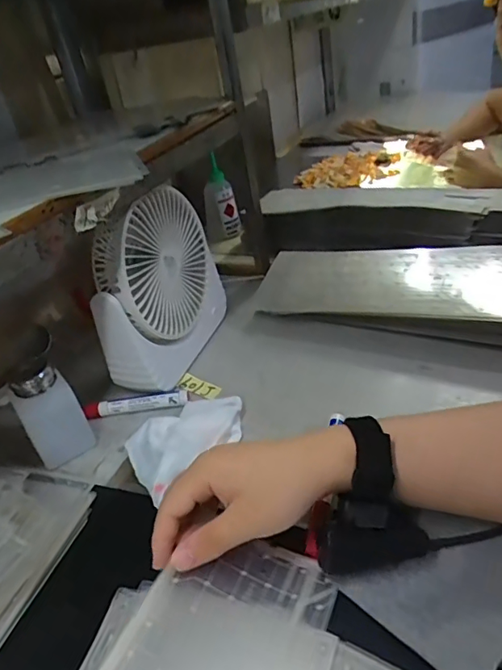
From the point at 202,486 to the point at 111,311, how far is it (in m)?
0.223

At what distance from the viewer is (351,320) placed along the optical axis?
1.922ft

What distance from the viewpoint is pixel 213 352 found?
1.966ft

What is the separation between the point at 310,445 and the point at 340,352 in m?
0.243

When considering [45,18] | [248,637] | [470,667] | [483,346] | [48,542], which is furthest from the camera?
[45,18]

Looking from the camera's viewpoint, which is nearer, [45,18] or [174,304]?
[174,304]

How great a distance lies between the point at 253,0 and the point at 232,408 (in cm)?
50.5

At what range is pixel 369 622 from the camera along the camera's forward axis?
0.320 meters

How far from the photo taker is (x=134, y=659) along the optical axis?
0.299 meters

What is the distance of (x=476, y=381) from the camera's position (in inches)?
20.09

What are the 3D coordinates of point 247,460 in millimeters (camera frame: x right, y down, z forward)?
(-2, 86, 345)

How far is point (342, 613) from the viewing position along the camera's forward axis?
32.7cm

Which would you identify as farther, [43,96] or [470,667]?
[43,96]

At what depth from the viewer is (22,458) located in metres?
0.502

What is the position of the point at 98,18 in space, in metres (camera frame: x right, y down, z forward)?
(-0.200, -0.413, 0.657)

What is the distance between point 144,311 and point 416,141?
939mm

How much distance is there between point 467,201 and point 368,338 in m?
0.274

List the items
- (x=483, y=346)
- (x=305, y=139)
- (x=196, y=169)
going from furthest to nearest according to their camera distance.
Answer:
(x=305, y=139)
(x=196, y=169)
(x=483, y=346)

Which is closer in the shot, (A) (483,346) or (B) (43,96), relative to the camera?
(A) (483,346)

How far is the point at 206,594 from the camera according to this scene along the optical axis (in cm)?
33.5

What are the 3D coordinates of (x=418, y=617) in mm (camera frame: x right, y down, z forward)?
(105, 177, 314)

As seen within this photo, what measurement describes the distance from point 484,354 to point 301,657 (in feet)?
1.143

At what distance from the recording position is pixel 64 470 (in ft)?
1.601
